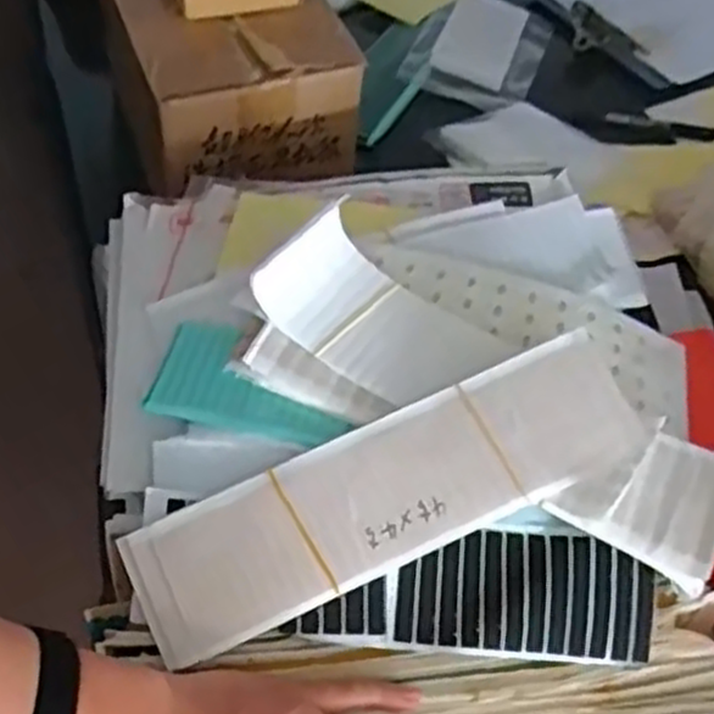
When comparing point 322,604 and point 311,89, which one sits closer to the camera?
point 322,604

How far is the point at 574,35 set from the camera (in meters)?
0.981

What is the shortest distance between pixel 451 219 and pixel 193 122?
206mm

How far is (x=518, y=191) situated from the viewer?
64.1 centimetres

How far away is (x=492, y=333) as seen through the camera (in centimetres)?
57.2

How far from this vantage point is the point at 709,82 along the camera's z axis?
943 mm

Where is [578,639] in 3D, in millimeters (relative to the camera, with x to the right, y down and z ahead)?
(124, 159, 492)

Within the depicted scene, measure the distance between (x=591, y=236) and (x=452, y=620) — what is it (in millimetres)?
284

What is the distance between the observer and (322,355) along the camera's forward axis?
1.733ft

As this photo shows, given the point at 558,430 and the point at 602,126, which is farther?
the point at 602,126

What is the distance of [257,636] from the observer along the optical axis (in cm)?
46.7

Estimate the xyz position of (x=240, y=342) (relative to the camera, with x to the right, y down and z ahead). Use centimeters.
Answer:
(-7.1, -0.8, 53.9)

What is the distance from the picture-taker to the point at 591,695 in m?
0.481

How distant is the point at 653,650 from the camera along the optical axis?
1.639ft

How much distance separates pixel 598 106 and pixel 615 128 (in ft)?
0.107

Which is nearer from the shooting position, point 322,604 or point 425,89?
point 322,604

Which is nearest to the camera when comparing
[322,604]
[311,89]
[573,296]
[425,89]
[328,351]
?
[322,604]

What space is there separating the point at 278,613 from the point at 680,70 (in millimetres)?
739

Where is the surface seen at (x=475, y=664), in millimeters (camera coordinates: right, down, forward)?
(66, 171, 481)

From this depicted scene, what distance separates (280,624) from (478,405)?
0.543 ft

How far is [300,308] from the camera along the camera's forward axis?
53.3 cm

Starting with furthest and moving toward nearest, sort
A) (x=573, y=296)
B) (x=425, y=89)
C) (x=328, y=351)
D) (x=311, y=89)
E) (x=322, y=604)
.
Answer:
1. (x=425, y=89)
2. (x=311, y=89)
3. (x=573, y=296)
4. (x=328, y=351)
5. (x=322, y=604)

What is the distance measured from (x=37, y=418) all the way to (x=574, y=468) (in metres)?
1.534
